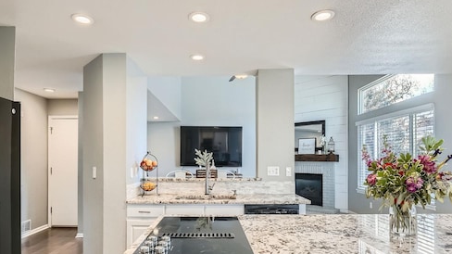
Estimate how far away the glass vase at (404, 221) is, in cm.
139.7
